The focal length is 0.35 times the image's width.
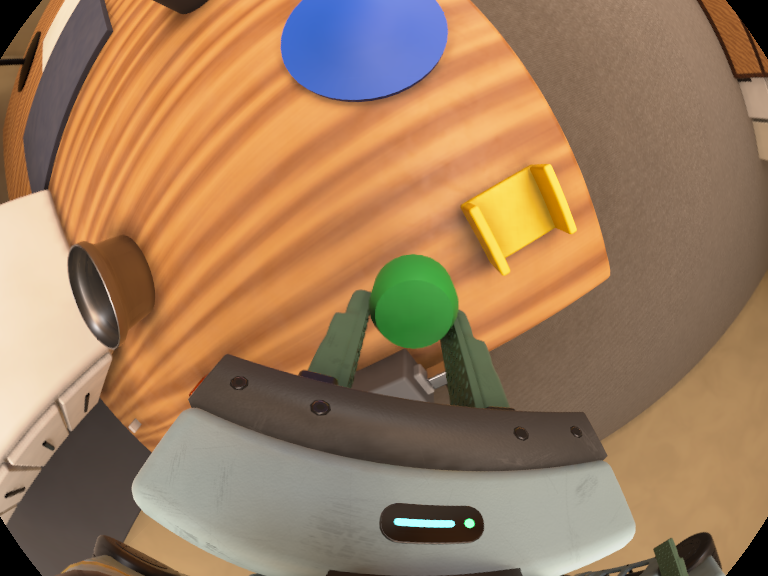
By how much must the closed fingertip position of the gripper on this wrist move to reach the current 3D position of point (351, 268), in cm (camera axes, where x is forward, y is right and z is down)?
(12.8, -4.7, -3.6)

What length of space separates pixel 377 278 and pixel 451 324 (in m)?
0.04

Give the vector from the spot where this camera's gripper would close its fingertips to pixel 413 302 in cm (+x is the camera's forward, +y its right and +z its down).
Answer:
(-3.2, 0.0, -0.9)

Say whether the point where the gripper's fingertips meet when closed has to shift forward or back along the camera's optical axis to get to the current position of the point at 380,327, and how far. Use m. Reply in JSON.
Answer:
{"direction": "back", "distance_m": 0.026}

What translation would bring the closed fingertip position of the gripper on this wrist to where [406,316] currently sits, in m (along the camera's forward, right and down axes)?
(-0.029, -0.003, -0.002)

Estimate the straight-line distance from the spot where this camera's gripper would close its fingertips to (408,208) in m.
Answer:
0.14

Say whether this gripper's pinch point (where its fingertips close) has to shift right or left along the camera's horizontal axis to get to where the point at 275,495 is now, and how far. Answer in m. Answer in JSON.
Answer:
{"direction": "left", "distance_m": 0.032}

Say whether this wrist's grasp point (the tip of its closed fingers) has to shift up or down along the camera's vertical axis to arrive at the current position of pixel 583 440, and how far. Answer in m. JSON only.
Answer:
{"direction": "down", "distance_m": 0.028}

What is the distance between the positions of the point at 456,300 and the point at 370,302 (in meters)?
0.04

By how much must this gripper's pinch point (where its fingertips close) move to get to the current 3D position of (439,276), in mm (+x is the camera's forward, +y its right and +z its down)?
(-32, 12, -21)

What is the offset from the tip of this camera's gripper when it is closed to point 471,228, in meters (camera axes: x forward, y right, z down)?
(0.102, 0.074, -0.074)

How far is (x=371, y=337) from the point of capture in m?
0.31

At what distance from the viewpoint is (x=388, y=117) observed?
0.711ft

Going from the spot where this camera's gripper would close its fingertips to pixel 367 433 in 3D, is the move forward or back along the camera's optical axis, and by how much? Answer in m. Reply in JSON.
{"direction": "back", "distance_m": 0.100}

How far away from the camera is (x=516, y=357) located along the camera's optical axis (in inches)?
46.90

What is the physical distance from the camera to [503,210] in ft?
0.77

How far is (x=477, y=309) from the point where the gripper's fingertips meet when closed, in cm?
16.4

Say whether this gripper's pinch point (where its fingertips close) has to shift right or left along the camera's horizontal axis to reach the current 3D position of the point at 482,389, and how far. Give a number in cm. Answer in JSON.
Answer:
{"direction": "right", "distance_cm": 2.2}

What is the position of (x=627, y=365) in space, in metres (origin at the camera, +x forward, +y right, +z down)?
(1.189, 1.579, 0.503)

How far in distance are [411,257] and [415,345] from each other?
4.3cm
